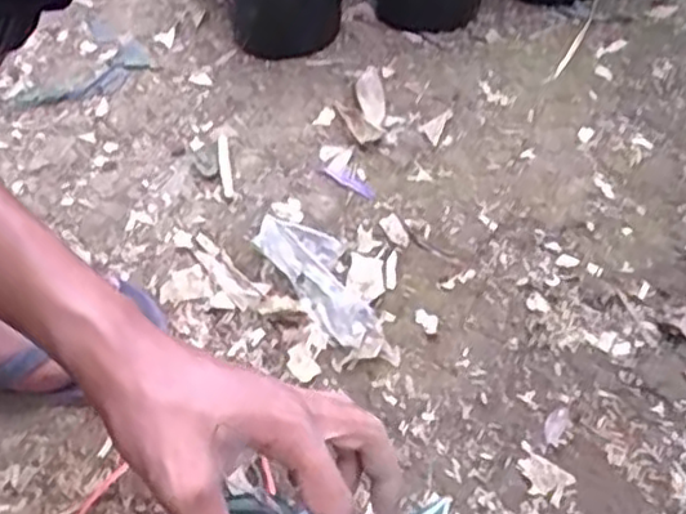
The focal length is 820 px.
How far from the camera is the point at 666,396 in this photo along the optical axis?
0.580 m

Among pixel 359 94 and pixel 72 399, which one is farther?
pixel 359 94

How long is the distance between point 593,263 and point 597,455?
6.39 inches

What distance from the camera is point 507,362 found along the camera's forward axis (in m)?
0.605

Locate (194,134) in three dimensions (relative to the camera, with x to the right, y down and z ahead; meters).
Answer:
(-0.139, -0.115, 0.763)

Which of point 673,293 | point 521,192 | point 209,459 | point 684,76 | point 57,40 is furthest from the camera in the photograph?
point 57,40

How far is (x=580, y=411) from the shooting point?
0.580 m

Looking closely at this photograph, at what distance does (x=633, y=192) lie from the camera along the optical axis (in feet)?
2.298

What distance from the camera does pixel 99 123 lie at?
2.498 ft

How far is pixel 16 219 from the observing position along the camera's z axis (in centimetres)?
36.5

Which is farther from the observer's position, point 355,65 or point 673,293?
point 355,65

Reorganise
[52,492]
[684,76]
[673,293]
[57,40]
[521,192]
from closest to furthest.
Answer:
[52,492] → [673,293] → [521,192] → [684,76] → [57,40]

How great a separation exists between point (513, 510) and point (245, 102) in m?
0.452

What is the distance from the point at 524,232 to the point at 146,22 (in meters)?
0.473

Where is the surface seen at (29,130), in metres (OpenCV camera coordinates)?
(-0.296, -0.119, 0.764)

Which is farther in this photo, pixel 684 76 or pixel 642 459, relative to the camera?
pixel 684 76

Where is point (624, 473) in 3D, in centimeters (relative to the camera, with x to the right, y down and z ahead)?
(18.4, 14.1, 55.2)

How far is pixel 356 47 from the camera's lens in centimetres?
83.1

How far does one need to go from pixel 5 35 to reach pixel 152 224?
236 millimetres

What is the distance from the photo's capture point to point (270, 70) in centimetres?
82.2

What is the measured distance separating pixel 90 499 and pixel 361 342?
0.698 feet

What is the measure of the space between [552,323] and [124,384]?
364 mm

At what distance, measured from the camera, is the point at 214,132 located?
2.508 feet
